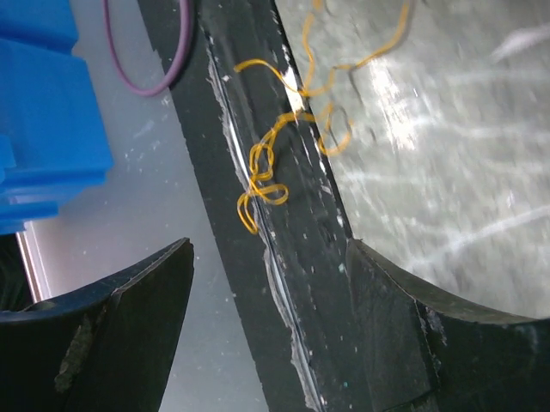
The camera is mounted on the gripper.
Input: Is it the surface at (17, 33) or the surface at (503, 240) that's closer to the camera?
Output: Closer: the surface at (503, 240)
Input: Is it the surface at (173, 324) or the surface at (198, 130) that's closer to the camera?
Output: Closer: the surface at (173, 324)
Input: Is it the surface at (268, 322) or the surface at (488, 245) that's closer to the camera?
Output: Closer: the surface at (488, 245)
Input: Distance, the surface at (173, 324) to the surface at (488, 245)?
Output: roughly 160 millimetres
